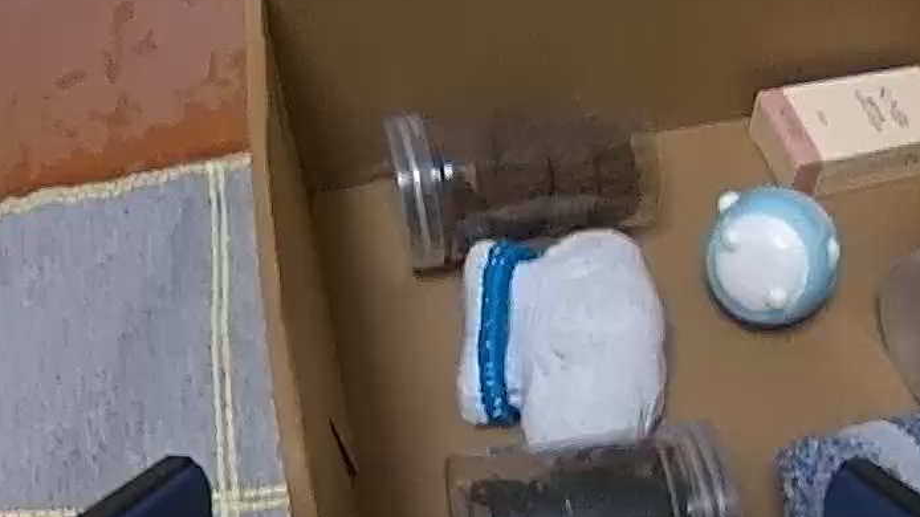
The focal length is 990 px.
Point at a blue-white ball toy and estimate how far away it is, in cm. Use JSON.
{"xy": [768, 244], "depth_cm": 31.2}
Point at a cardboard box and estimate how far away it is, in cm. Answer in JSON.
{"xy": [672, 16], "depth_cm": 35.2}
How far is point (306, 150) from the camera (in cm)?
35.6
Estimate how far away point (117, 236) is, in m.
0.36
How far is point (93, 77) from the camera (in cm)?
43.5
